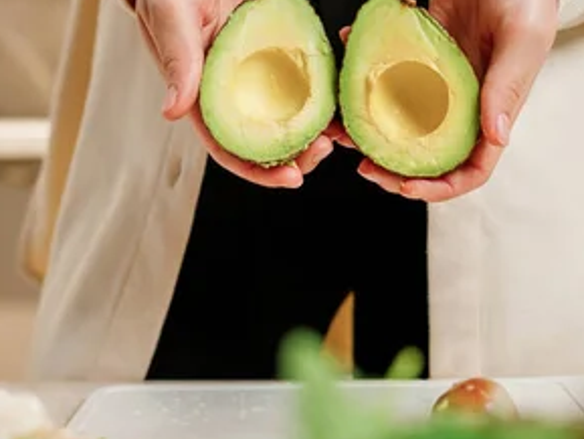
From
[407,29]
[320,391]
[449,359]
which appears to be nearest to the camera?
[320,391]

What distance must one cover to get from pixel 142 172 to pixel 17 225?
1053 millimetres

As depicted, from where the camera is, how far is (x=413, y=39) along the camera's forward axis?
751 millimetres

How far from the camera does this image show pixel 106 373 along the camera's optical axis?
38.8 inches

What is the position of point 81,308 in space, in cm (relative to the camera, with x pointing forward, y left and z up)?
(102, 16, -7)

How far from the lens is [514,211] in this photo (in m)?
0.98

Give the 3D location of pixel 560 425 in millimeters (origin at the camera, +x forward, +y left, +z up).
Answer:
(263, -54, -41)

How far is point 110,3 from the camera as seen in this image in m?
1.03

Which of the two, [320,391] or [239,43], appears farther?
[239,43]

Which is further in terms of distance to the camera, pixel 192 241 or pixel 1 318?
pixel 1 318

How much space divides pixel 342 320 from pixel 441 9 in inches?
10.5

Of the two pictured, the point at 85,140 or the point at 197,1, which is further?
the point at 85,140

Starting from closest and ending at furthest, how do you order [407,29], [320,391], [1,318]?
[320,391] < [407,29] < [1,318]

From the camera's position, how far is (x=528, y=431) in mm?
260

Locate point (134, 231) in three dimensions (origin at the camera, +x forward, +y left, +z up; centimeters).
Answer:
(98, 12, -1)

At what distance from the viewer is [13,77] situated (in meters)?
2.42

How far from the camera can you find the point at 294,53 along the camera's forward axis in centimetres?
79

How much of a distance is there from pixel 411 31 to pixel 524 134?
0.85 ft

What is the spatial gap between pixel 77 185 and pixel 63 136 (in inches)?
3.8

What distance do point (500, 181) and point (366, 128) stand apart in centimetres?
23

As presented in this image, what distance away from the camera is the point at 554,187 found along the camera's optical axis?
99 centimetres

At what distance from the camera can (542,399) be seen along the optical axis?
73cm

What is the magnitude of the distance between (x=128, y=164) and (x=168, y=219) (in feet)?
0.22
